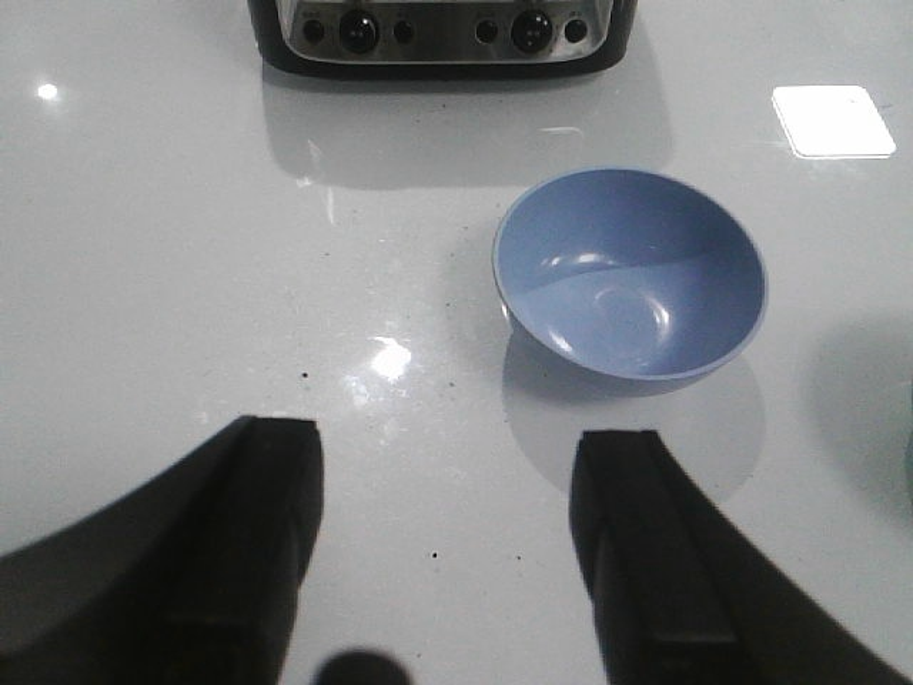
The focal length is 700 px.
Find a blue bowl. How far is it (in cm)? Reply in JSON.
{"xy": [625, 270], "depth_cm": 40.6}
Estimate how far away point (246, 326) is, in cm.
38.8
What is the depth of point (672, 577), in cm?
8.1
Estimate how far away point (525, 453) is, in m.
0.348
